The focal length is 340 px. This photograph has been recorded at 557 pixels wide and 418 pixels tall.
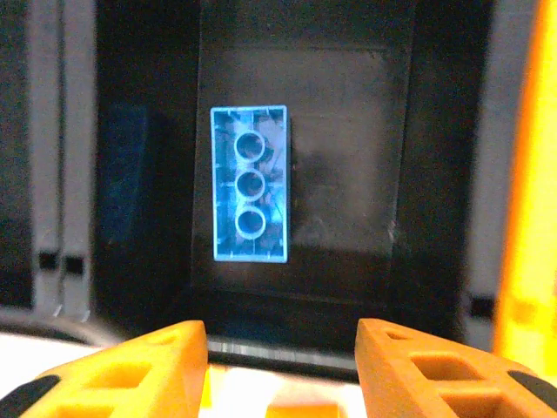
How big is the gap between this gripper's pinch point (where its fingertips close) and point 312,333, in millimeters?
51

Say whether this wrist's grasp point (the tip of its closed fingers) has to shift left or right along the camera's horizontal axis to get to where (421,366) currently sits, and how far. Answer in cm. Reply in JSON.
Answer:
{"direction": "right", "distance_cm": 2.9}

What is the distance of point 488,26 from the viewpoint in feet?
0.264

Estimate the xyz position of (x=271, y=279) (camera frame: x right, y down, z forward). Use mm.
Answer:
(-2, 34, 171)

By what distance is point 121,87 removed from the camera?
0.104 metres

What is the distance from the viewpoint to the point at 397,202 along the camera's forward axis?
0.520ft

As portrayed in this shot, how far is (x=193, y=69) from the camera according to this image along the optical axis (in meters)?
0.158

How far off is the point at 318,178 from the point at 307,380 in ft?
0.343

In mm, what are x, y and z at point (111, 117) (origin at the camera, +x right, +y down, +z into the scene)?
(-48, -28, 101)

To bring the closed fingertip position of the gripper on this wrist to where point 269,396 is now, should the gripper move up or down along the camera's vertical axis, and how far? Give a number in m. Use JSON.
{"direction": "down", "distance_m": 0.064}

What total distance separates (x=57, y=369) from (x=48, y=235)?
0.047 meters

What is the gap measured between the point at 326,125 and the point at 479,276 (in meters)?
0.097

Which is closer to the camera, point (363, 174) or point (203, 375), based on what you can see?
point (203, 375)

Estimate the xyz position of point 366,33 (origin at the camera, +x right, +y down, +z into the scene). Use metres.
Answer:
(0.041, -0.079, 0.152)

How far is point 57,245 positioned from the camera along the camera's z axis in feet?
0.322

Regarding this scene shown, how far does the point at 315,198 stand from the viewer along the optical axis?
0.163 meters

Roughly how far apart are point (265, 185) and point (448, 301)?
0.080 meters

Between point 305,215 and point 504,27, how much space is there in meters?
0.105

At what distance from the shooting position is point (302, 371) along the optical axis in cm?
13.8

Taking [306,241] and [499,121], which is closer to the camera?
[499,121]

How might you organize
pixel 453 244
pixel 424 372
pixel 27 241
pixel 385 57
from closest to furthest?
pixel 424 372 → pixel 453 244 → pixel 385 57 → pixel 27 241

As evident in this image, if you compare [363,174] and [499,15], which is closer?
[499,15]

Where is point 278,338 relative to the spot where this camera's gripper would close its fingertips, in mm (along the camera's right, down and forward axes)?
(0, 15, 41)

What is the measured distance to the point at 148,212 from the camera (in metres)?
0.128

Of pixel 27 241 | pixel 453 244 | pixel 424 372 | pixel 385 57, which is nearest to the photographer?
pixel 424 372

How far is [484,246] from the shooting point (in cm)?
8.3
